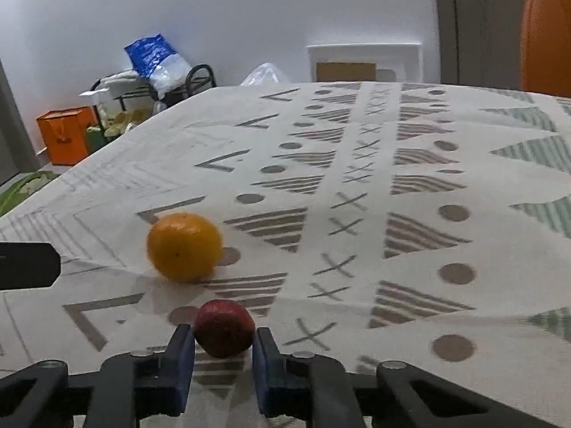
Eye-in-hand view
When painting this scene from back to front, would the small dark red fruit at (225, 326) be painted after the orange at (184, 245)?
yes

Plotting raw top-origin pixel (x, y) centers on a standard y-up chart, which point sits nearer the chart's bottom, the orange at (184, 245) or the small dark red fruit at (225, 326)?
the orange

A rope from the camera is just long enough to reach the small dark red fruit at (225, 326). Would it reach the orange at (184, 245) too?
no

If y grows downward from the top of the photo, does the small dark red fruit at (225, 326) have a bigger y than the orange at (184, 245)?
yes

